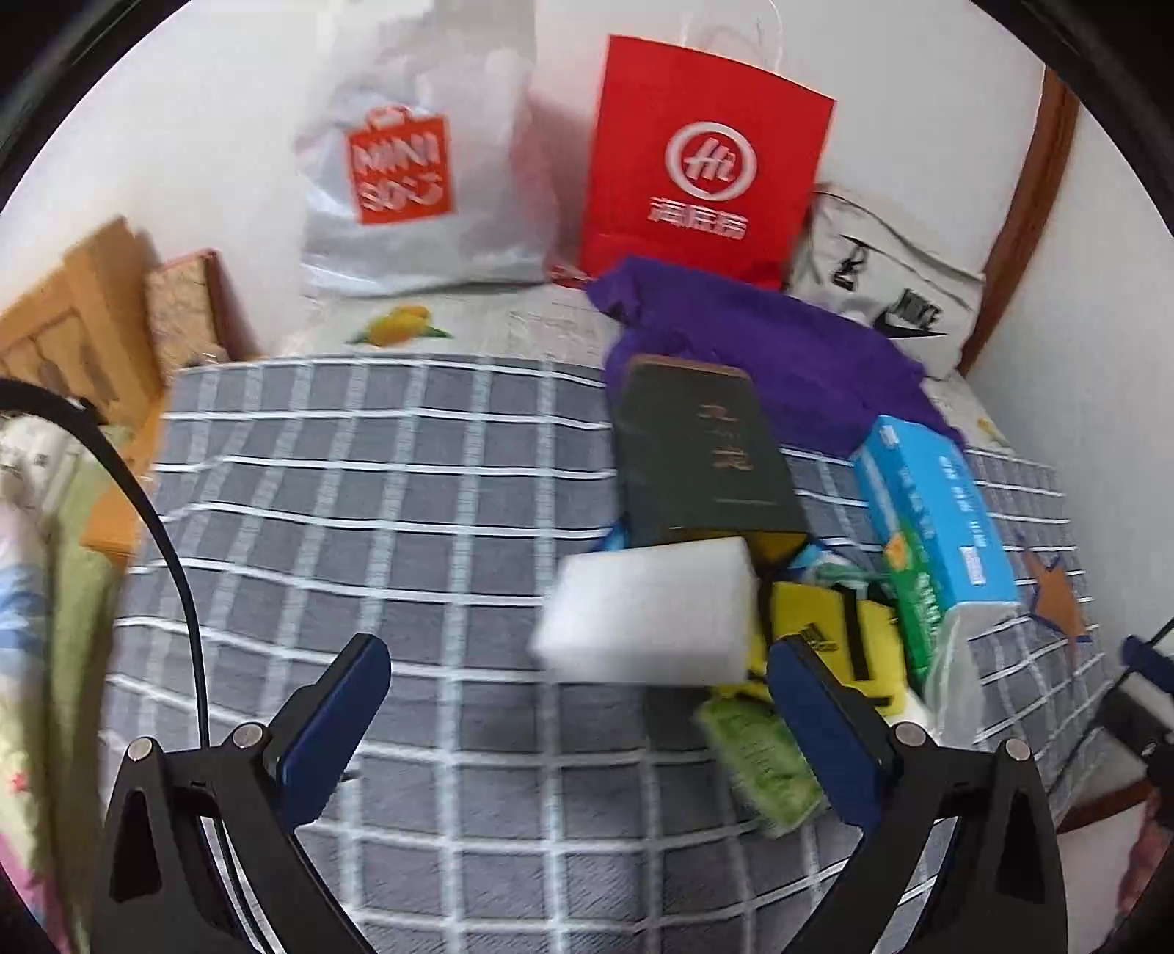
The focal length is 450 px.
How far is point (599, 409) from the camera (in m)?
0.293
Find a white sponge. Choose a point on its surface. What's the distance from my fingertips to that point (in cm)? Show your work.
Where the fingertips would meet: pixel (578, 627), depth ≈ 13.1 cm
White sponge: pixel (654, 614), depth ≈ 15.9 cm
Forward = object depth − fingertip depth = 15.9 − 13.1 = 2.8 cm
Right of the fingertips ≈ 2.7 cm
Down from the fingertips ≈ 0.3 cm
Distance = √(forward² + right² + down²) = √(2.8² + 2.7² + 0.3²) = 3.9 cm
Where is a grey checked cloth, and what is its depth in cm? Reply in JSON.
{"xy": [413, 501], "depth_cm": 24.0}
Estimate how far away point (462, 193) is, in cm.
28.4
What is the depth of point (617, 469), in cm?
26.5
